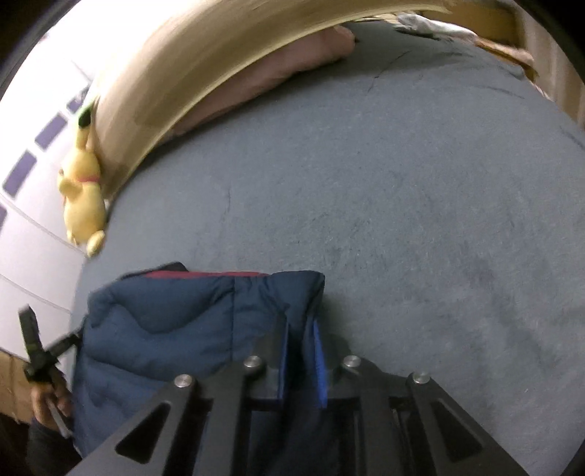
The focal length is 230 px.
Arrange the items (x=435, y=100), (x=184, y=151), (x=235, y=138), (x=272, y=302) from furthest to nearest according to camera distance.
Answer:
(x=184, y=151)
(x=235, y=138)
(x=435, y=100)
(x=272, y=302)

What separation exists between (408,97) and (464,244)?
0.235 m

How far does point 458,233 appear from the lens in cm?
13.4

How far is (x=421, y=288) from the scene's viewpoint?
132 mm

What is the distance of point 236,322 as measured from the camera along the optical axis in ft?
0.486

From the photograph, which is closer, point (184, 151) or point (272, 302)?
point (272, 302)

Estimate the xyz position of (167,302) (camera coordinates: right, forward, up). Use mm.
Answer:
(-104, 158, -36)

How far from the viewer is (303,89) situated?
1.095ft

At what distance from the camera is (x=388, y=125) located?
210 millimetres

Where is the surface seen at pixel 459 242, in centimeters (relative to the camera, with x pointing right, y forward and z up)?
(12.0, 13.2, 1.1)

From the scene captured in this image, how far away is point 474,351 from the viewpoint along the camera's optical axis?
0.101 metres

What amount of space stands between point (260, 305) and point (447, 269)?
132 mm

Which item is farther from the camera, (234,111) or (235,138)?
(234,111)

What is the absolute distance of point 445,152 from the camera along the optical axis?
0.542 feet

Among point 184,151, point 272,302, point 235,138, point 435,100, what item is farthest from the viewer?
point 184,151

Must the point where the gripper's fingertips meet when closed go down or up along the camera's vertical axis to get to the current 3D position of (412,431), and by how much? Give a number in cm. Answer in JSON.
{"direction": "down", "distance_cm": 2.2}

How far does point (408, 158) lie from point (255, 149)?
0.199 metres

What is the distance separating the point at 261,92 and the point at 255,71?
0.189 feet

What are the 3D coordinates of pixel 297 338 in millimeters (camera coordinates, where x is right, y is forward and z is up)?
(1, 116, -44)

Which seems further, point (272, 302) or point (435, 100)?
point (435, 100)

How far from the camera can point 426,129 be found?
0.186 m

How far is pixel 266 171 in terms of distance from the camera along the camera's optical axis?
24.9cm

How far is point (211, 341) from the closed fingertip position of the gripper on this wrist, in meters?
0.067

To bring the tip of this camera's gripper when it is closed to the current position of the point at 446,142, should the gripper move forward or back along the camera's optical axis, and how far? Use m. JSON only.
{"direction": "forward", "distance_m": 0.040}

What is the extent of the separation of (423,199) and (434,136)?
94 mm

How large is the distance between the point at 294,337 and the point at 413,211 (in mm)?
130

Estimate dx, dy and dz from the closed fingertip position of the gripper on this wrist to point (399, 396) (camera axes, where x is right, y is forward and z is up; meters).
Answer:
(0.037, -0.066, -0.014)
